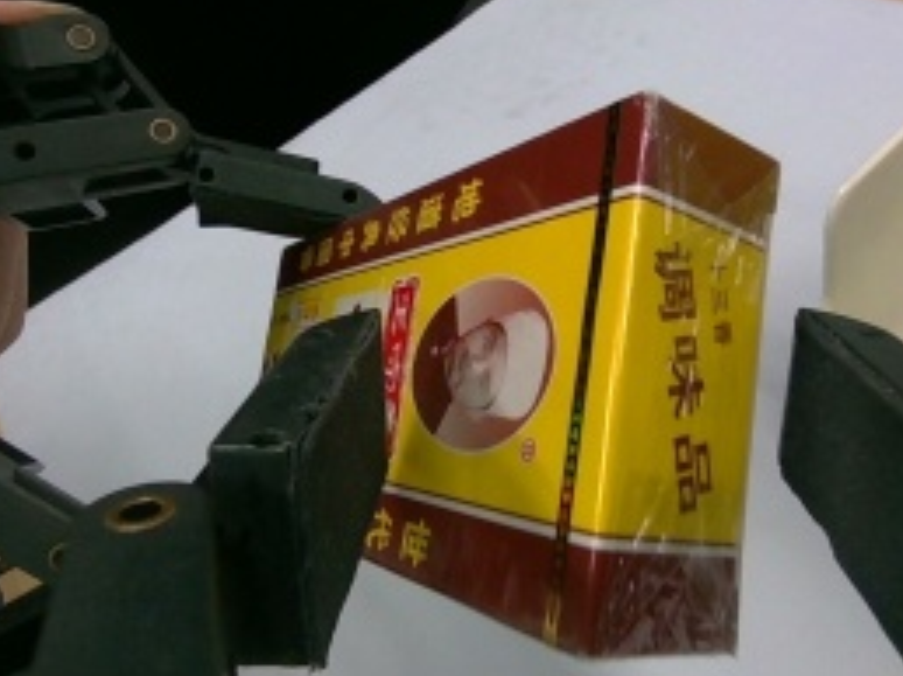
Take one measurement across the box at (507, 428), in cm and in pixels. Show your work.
True size ≈ 6.0 cm
Opposite edges: (490, 616), (533, 141)
Apparent size = sqrt((533 - 490)^2 + (616 - 141)^2) = 477 px
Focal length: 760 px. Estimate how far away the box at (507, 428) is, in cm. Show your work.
Distance = focal length * true size / apparent size = 760 * 6.0 / 477 = 9.6 cm
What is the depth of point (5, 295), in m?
0.181
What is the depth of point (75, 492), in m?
0.344
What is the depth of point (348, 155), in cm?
46.1
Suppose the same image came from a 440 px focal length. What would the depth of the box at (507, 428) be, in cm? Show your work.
Distance = focal length * true size / apparent size = 440 * 6.0 / 477 = 5.5 cm
